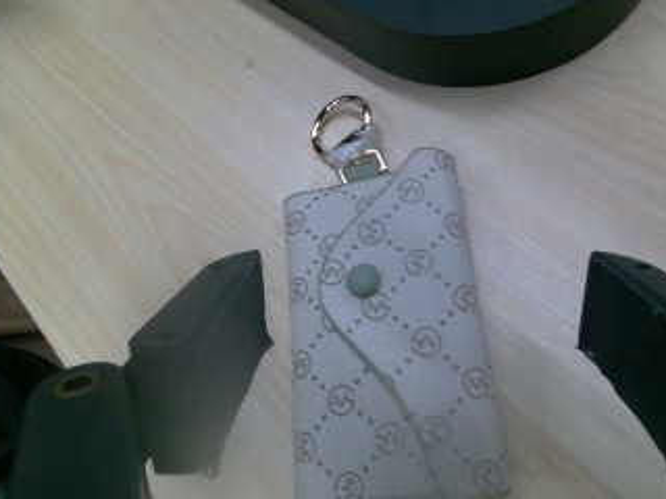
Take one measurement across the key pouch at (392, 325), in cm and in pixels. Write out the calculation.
Actual size ≈ 6.0 cm
Edges: (292, 329), (479, 323)
Size in pixels = sqrt((479 - 292)^2 + (329 - 323)^2) = 187 px
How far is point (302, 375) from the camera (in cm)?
14.3
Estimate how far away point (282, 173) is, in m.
0.191
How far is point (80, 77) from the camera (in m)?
0.241
